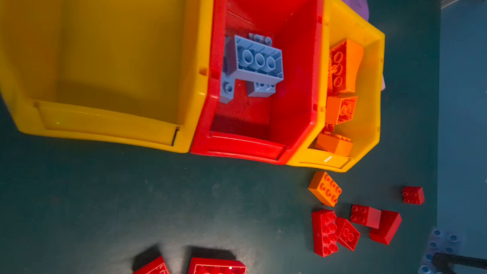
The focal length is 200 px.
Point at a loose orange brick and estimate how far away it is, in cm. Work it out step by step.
Position in the image: (325, 188)
Edges: (313, 177), (337, 201)
Apparent span = sqrt((337 - 313)**2 + (201 - 177)**2) = 34 px
True span ~ 5.3 cm
Depth = focal length * true span / apparent span = 200 * 5.3 / 34 = 31.2 cm
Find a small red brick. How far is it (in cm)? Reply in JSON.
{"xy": [413, 195], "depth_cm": 44.1}
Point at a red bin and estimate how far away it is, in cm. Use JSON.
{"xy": [243, 147], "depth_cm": 21.9}
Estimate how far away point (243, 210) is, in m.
0.266
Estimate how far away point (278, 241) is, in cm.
29.5
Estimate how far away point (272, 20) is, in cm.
25.1
